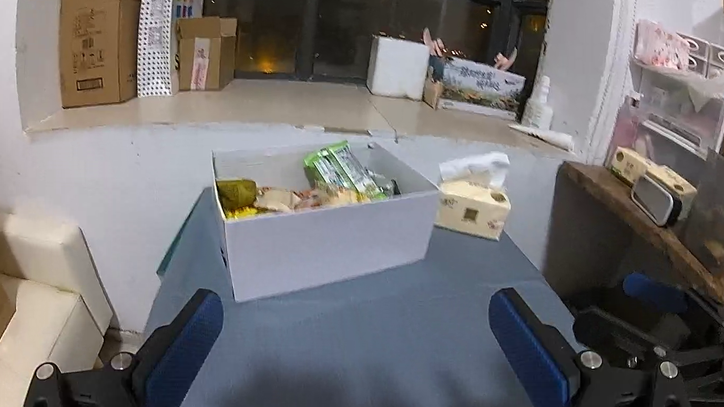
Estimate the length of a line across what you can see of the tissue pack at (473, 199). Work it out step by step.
Physical size ≈ 14.5 cm
Endpoints: (471, 235), (477, 154)
Size in pixels = √((477 − 471)² + (235 − 154)²) = 81 px
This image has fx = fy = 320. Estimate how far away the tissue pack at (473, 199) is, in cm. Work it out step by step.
Depth = focal length × physical size / size in pixels = 320 × 14.5 / 81 = 57.3 cm
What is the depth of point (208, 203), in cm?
54.3
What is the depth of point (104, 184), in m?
0.560
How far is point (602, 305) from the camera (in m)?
1.049
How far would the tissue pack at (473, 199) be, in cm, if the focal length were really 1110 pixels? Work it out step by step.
Depth = focal length × physical size / size in pixels = 1110 × 14.5 / 81 = 198.7 cm
